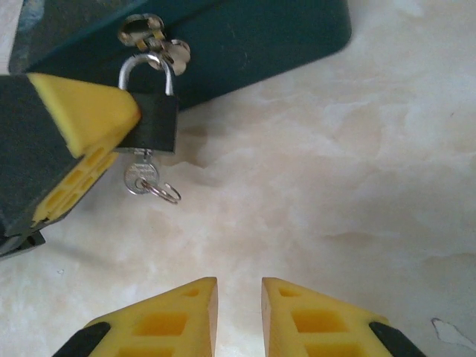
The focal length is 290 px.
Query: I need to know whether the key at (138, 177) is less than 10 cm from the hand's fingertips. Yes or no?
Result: Yes
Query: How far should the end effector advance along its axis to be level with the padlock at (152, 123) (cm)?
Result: Roughly 6.4 cm
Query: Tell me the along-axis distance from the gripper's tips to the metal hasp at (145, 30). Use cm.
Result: Roughly 7.6 cm
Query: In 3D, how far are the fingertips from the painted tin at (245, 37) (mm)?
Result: Roughly 116 mm
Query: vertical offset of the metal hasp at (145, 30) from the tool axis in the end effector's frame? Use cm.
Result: Up 7.7 cm
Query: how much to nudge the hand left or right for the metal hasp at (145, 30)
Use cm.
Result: Left 4.1 cm
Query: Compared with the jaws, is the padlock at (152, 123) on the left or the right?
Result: Left
